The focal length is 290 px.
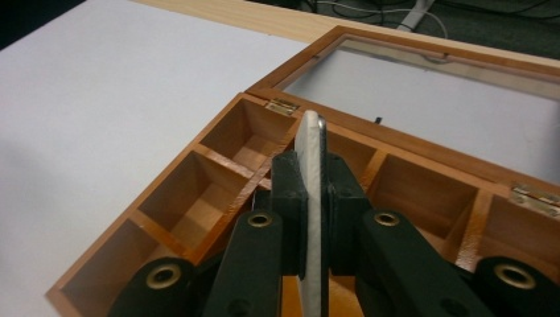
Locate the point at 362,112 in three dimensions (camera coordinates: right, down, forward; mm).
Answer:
(81, -44, 281)

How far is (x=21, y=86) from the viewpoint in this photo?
0.400 m

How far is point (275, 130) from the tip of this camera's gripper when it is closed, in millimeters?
145

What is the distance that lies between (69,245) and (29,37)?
0.443 meters

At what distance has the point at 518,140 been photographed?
239 mm

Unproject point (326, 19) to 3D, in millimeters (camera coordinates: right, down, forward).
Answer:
(71, -209, 431)

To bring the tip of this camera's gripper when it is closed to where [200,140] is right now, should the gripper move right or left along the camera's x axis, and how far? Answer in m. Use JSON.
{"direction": "left", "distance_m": 0.070}

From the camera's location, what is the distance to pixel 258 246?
6.2cm

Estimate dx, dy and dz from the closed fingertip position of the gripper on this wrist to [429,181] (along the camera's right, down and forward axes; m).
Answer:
(0.089, 0.009, 0.075)

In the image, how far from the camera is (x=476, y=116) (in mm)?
261

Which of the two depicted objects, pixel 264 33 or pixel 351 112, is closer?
pixel 351 112

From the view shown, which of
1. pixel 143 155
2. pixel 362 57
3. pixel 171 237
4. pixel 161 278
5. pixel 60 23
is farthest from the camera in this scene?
pixel 60 23

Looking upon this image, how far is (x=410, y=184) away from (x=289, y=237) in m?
0.148

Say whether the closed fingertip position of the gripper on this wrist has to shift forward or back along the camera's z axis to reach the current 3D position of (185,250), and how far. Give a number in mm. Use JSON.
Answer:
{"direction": "forward", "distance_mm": 60}

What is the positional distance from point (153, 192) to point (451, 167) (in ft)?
0.656

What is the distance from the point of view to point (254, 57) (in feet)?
1.189

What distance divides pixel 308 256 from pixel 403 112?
9.36 inches

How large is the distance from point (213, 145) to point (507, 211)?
20.6 cm

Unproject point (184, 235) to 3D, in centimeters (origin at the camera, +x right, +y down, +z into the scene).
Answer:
(-7.7, 6.3, 23.2)

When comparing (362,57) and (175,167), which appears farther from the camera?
(362,57)

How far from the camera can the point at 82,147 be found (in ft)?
1.021

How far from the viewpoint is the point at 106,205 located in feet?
0.861

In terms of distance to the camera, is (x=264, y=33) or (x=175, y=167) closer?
(x=175, y=167)

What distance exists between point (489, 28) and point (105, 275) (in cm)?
185.0

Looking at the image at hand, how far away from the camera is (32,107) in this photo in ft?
1.205

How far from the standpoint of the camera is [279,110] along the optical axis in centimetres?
23.3

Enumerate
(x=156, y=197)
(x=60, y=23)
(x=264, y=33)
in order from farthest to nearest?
(x=60, y=23)
(x=264, y=33)
(x=156, y=197)
